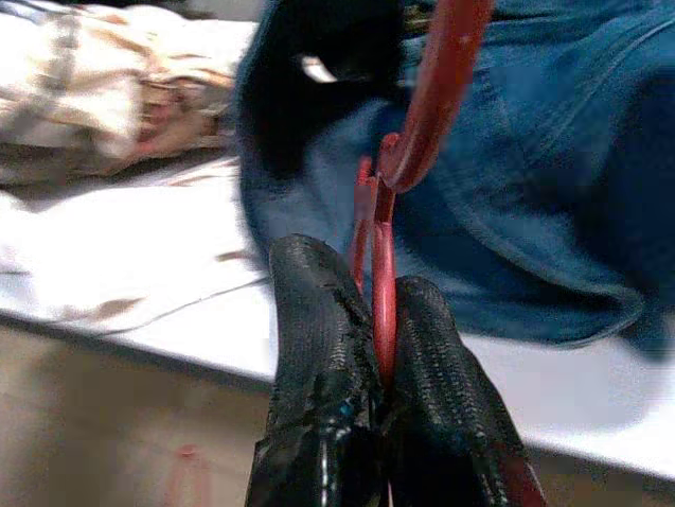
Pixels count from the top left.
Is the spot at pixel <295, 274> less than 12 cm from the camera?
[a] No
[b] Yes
b
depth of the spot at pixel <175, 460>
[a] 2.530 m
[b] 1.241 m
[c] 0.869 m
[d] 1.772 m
c
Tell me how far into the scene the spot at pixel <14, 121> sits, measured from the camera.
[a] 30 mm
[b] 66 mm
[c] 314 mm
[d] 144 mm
c
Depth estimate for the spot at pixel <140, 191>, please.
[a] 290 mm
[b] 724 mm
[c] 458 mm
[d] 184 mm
a
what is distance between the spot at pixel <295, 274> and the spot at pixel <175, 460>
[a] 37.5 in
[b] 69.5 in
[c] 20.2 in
a
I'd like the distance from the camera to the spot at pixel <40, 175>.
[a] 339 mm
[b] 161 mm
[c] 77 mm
a
